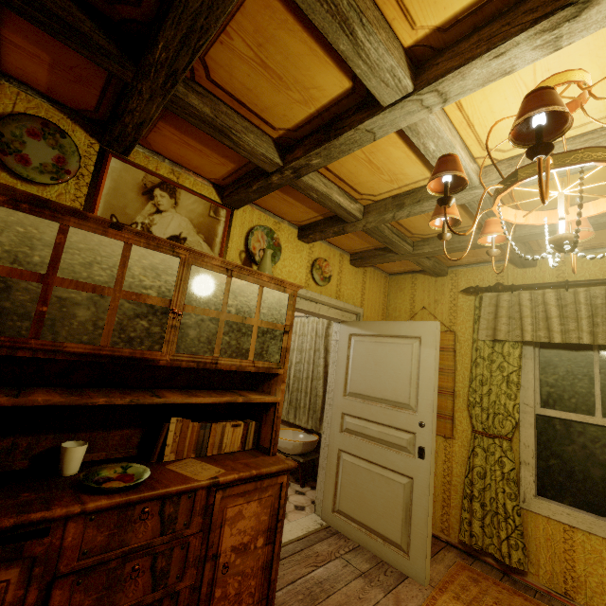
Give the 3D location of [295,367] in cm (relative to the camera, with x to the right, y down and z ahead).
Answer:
(-12, 105, 492)

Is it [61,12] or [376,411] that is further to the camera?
[376,411]

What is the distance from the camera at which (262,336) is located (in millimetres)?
2113

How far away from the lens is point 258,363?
6.78 ft

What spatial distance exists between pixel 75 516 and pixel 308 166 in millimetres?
2058

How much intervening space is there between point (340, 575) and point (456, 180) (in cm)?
294

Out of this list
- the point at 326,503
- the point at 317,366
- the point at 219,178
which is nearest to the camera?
the point at 219,178

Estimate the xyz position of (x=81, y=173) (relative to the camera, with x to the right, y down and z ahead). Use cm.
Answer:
(-132, -77, 181)

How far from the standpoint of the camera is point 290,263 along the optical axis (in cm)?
293

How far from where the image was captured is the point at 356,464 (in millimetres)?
2992

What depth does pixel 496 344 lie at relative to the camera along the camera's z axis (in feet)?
9.87

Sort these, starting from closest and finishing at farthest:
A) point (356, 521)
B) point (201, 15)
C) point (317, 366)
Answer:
point (201, 15)
point (356, 521)
point (317, 366)

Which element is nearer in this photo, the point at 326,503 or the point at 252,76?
the point at 252,76

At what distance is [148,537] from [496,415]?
9.65ft

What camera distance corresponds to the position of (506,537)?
2629mm

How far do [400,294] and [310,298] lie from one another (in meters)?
1.55

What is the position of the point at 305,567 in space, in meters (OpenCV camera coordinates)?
(0.02, 2.14, 2.45)

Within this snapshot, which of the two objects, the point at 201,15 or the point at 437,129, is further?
the point at 437,129

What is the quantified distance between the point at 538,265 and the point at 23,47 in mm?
4039

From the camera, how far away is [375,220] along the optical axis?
242 cm

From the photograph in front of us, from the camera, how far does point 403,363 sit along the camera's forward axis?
2857 mm

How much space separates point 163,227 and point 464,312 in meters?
3.12

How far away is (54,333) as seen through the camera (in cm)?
132
